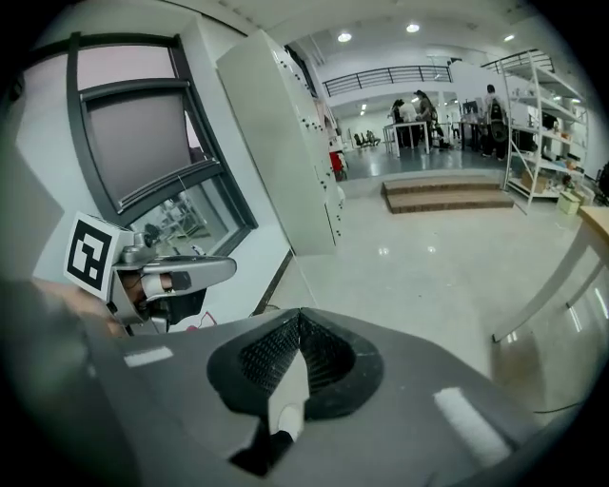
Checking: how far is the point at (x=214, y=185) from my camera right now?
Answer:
1.115m
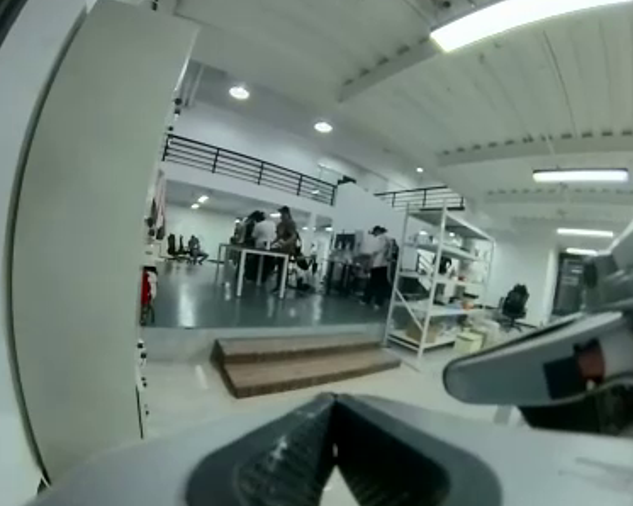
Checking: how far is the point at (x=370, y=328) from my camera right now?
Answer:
2.955m
